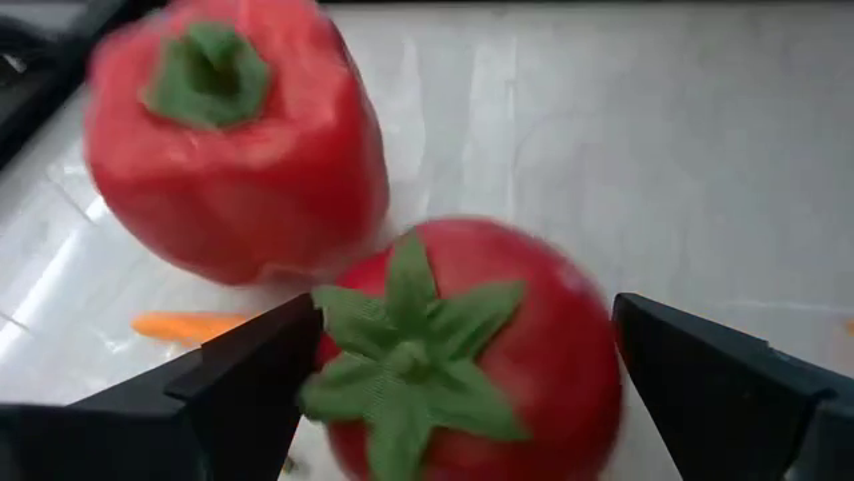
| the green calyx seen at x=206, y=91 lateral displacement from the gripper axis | 6.1 cm to the left |
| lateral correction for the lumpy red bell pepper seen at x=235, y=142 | Left |
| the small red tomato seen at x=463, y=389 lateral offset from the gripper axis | 0.4 cm to the left |
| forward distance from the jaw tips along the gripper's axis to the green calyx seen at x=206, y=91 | 0.7 cm |
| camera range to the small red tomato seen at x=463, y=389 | 7.5 cm |
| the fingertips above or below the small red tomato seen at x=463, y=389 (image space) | Above |
